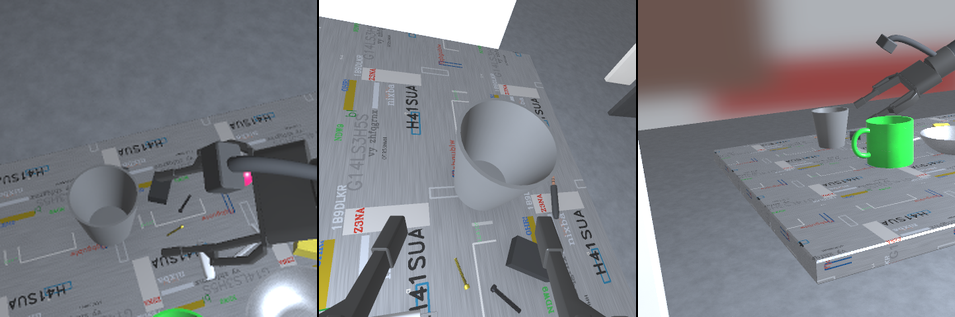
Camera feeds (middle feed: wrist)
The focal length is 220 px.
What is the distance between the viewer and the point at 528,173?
21.1cm

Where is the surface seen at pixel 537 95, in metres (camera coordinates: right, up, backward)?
(0.098, 0.101, -0.355)

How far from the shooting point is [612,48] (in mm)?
2067

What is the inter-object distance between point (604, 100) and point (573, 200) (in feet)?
5.17

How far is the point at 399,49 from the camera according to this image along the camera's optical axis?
0.32 meters

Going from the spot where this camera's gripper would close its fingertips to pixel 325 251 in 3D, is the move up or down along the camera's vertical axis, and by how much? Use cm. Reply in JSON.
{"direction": "down", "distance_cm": 2.9}

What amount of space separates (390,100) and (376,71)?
0.05m

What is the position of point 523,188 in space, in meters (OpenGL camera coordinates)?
(0.032, -0.021, -0.154)

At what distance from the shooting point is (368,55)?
301mm

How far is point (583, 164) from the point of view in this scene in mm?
1157

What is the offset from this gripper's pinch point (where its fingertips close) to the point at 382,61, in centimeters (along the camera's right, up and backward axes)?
(-12.1, 17.0, -15.8)

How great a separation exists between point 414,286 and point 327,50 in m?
0.29

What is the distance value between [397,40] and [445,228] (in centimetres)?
28.0

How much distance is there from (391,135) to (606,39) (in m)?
2.62

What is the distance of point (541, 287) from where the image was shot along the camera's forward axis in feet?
0.67

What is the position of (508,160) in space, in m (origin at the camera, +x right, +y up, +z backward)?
(0.034, -0.003, -0.241)

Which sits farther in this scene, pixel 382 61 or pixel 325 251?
pixel 382 61

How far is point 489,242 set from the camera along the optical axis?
21.4cm

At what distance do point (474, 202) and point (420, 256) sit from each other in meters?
0.06

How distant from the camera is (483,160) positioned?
25.6 cm

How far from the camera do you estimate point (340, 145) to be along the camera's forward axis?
228 mm
